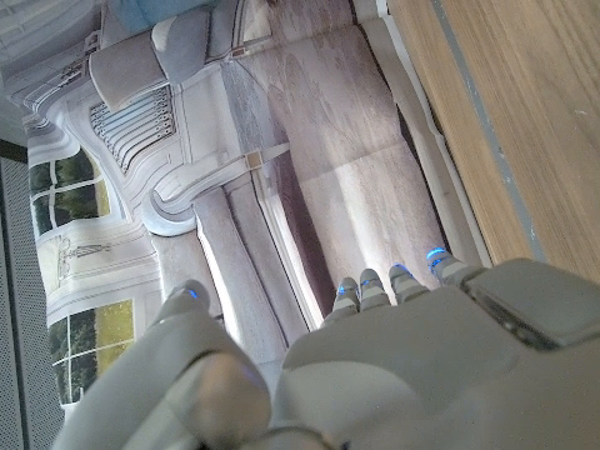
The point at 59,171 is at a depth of 717 millimetres.
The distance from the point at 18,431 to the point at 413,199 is 1513 millimetres.
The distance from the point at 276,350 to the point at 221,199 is 245 millimetres.
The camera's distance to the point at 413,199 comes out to 359 millimetres.
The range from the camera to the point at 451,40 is 289 millimetres.
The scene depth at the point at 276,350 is 457 millimetres.
